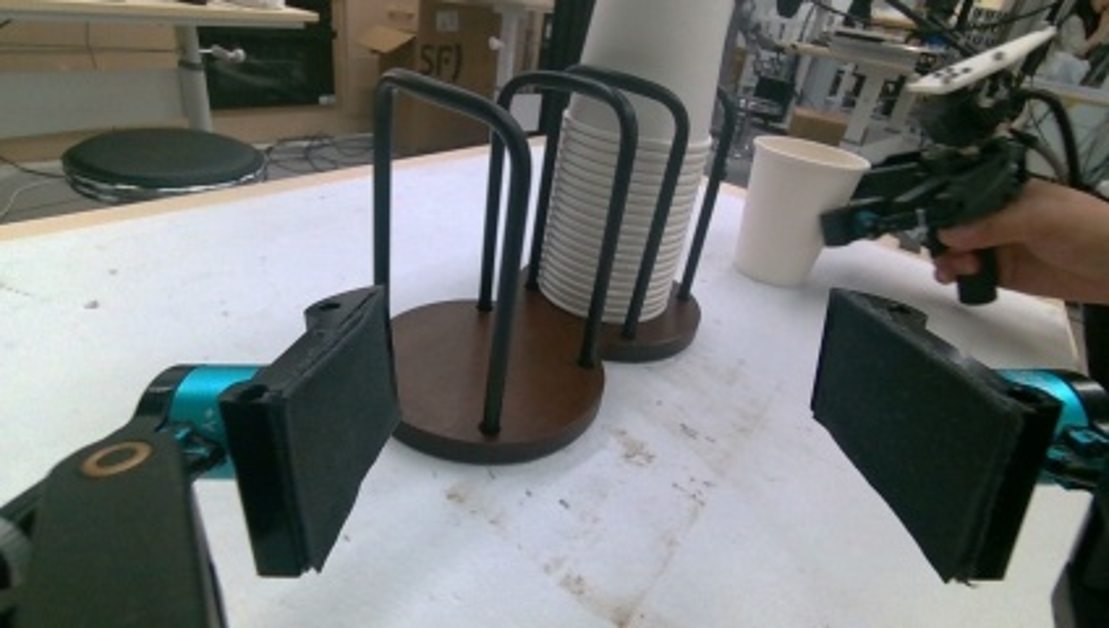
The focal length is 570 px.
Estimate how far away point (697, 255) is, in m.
0.326
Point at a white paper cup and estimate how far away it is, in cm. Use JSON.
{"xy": [806, 174], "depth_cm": 37.1}
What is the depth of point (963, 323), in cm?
40.7
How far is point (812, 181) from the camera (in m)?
0.373
